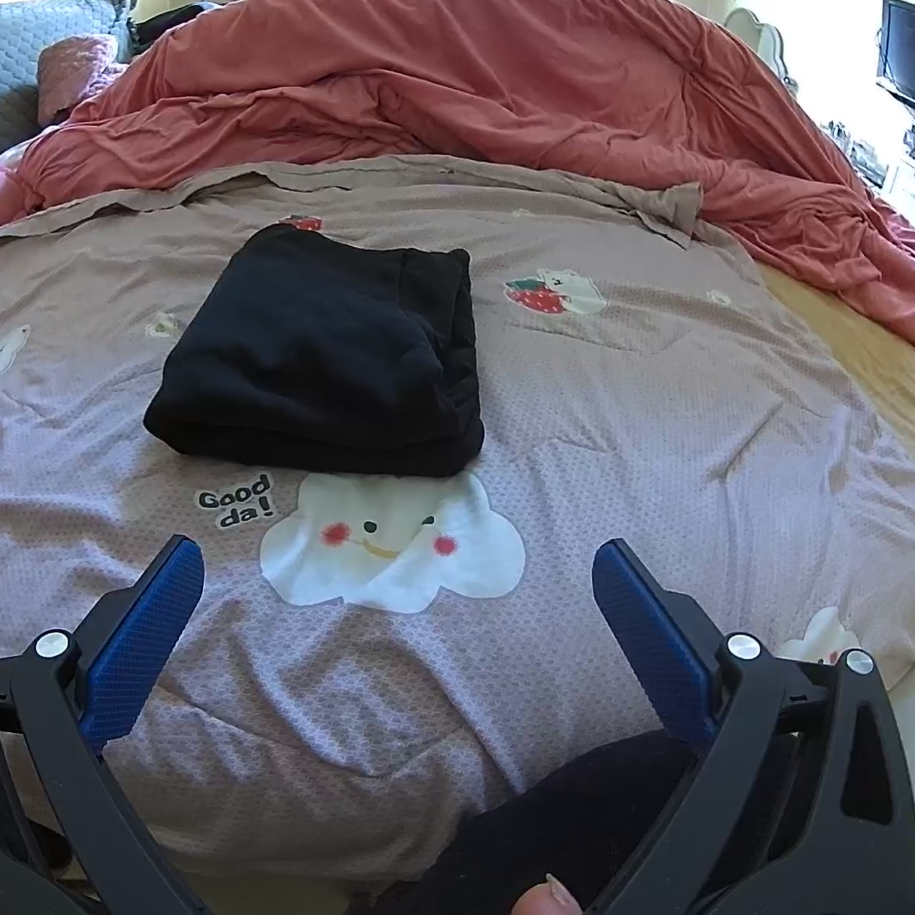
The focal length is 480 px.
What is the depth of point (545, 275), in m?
0.45
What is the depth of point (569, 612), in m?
0.21
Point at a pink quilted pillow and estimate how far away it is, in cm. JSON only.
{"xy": [76, 67], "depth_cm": 78.7}
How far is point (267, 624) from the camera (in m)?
0.21
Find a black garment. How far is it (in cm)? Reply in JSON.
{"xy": [325, 355], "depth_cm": 27.6}
